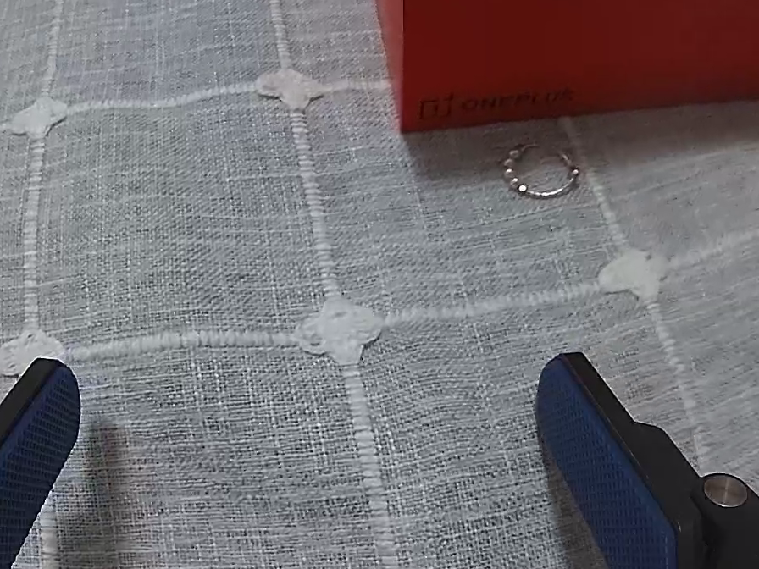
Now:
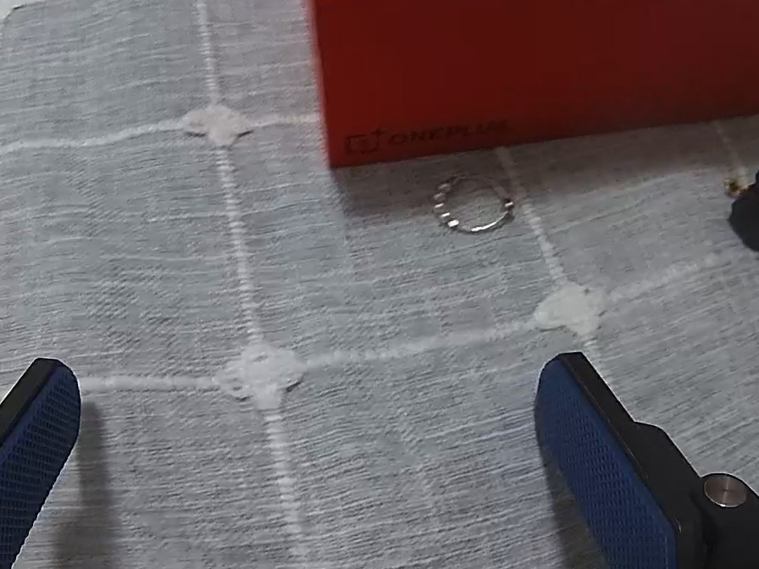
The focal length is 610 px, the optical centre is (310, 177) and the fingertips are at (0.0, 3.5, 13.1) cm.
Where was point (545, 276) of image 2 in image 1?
[609, 242]
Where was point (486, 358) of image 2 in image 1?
[556, 318]
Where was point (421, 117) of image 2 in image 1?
[493, 85]
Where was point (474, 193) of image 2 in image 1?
[540, 160]
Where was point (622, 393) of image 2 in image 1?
[678, 356]
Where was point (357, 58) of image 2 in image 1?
[441, 24]
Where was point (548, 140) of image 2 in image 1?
[609, 112]
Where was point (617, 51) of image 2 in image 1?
[680, 27]
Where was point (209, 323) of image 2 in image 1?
[286, 280]
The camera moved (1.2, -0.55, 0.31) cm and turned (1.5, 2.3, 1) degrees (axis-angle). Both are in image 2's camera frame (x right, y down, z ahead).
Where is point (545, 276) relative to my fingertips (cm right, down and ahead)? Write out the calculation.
Same point in image 1: (609, 242)
Lens distortion: too large to triangulate
Estimated depth ≈ 13.0 cm
Right of the camera ≈ 5.3 cm
Down from the camera ≈ 2.2 cm
Offset = (right, down, depth) - fingertips = (5.3, 2.2, 13.0) - (0.0, 3.5, 13.1) = (5.3, -1.3, -0.1) cm
Would closing now pinch that exact spot? no
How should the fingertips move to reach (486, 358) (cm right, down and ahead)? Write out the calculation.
Same point in image 1: (556, 318)
Lens distortion: too large to triangulate
Estimated depth ≈ 12.1 cm
Right of the camera ≈ 3.7 cm
Down from the camera ≈ 3.8 cm
Offset = (right, down, depth) - fingertips = (3.7, 3.8, 12.1) - (0.0, 3.5, 13.1) = (3.7, 0.3, -1.0) cm
Would closing now pinch that exact spot? maybe
